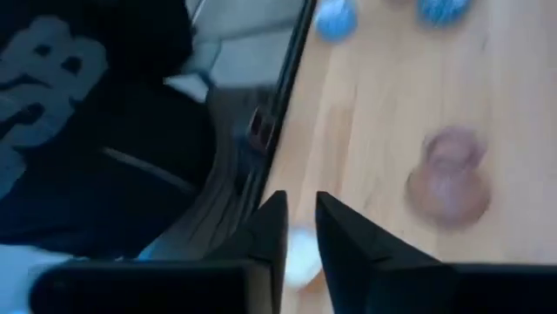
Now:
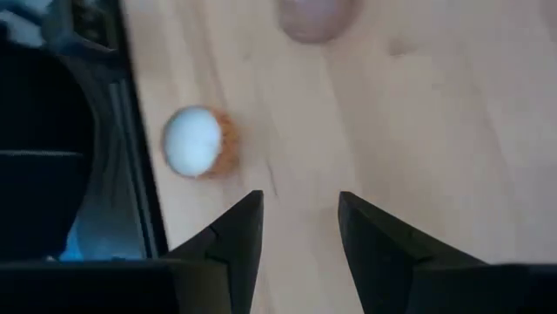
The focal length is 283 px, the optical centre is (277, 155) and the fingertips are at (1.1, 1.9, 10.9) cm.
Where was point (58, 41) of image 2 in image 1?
[236, 131]
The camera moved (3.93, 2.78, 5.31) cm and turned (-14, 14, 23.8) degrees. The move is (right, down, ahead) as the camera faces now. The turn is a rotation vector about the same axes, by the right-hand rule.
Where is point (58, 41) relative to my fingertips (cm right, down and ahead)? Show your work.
Same point in image 1: (236, 131)
Lens distortion: small
Corrected for the turn = (236, 131) rotated by (14, -14, -23.8) degrees = (137, 93)
Parallax in x = 137 - 58 = 79 px
Pixels from centre = 137 - 277 = -140 px
Depth = (focal length * move right - pixels from centre * move ahead) / parallax = (283 * 3.93 - (-140) * 5.31) / 79 = (1112.19 - (-743.4)) / 79 = 1855.59 / 79 = 23.5 cm
Right of the camera ≈ -18.4 cm
Down from the camera ≈ -9.5 cm
Offset = (right, down, depth) - fingertips = (-18.4, -9.5, 23.5) - (1.1, 1.9, 10.9) = (-19.5, -11.4, 12.6) cm
Would closing now pinch that exact spot? no
